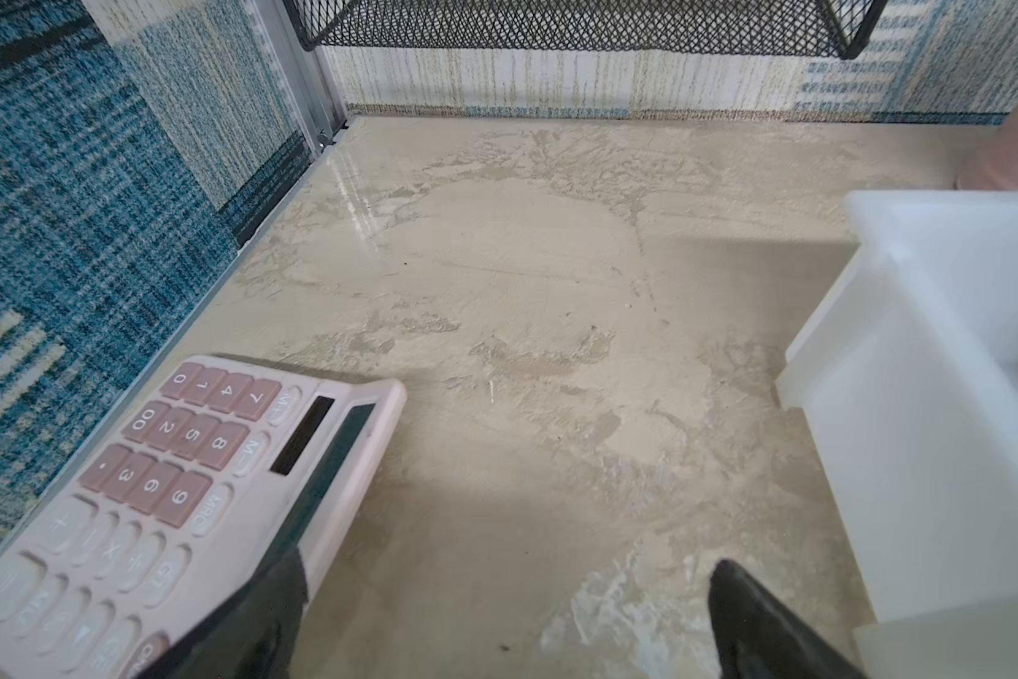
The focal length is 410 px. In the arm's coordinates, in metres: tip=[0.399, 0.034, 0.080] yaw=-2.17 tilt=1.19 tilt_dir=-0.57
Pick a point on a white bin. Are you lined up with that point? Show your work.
White bin: pixel (960, 406)
Going straight down, the gripper lands at: (514, 635)
Error right in the image ≈ 0.113 m
Error up in the image ≈ 0.031 m
Image right, in the arm's axes = (cos(yaw), sin(yaw)) = (cos(-2.17), sin(-2.17)) = (-0.564, -0.826)
Image up, in the arm's axes = (-sin(yaw), cos(yaw)) = (0.826, -0.564)
Move = error right × image right + error up × image up = 0.113 × (-0.564, -0.826) + 0.031 × (0.826, -0.564) = (-0.038, -0.111) m
Target = tip + move = (0.399, 0.034) + (-0.038, -0.111) = (0.361, -0.077) m
Distance to move = √((-0.038)² + (-0.111)²) = 0.117 m
Lined up (within 0.02 m)? 0.117 ≥ 0.02, so no
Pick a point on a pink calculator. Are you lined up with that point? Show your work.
Pink calculator: pixel (150, 501)
Going straight down, the gripper lands at: (514, 635)
Error right in the image ≈ -0.139 m
Error up in the image ≈ 0.040 m
Image right, in the arm's axes = (cos(yaw), sin(yaw)) = (cos(-2.17), sin(-2.17)) = (-0.564, -0.826)
Image up, in the arm's axes = (-sin(yaw), cos(yaw)) = (0.826, -0.564)
Move = error right × image right + error up × image up = -0.139 × (-0.564, -0.826) + 0.040 × (0.826, -0.564) = (0.111, 0.092) m
Target = tip + move = (0.399, 0.034) + (0.111, 0.092) = (0.510, 0.126) m
Distance to move = √(0.111² + 0.092²) = 0.144 m
Lined up (within 0.02 m)? 0.144 ≥ 0.02, so no
